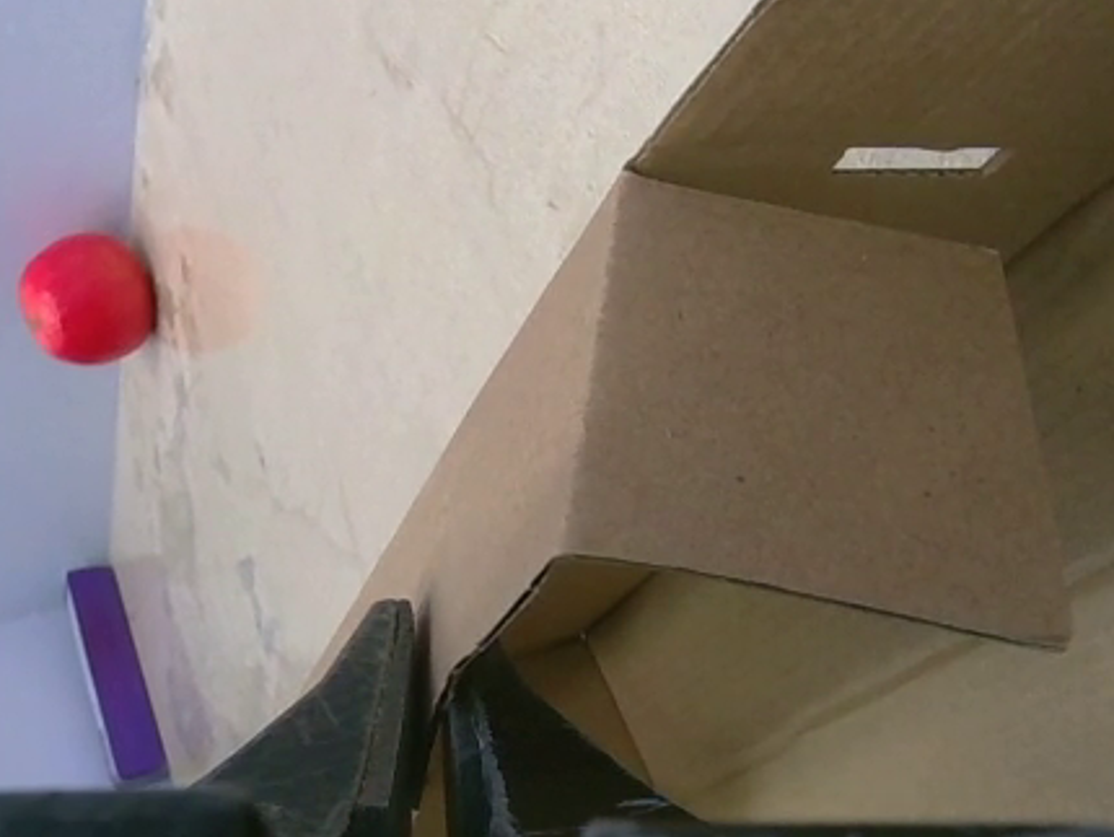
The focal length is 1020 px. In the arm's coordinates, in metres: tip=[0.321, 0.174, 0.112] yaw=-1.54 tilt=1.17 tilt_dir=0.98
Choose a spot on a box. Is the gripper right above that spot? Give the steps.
Box: pixel (871, 400)
Going straight down, the gripper lands at: (895, 525)
Gap right in the image: about 0.053 m (as if seen from straight overhead; perspective puts the point's pixel left of the landing spot)
Gap up in the image: about 0.041 m
Image right, in the arm's axes = (cos(yaw), sin(yaw)) = (cos(-1.54), sin(-1.54)) = (0.031, -1.000)
Image up, in the arm's axes = (-sin(yaw), cos(yaw)) = (1.000, 0.031)
Move = gap right * image right + gap up * image up = 0.053 * (0.031, -1.000) + 0.041 * (1.000, 0.031) = (0.043, -0.052) m
New position = tip + move = (0.321, 0.174) + (0.043, -0.052) = (0.364, 0.122) m
Length of the move = sqrt(0.043^2 + (-0.052)^2) = 0.067 m
Lined up (within 0.02 m)? 0.067 >= 0.02, so no
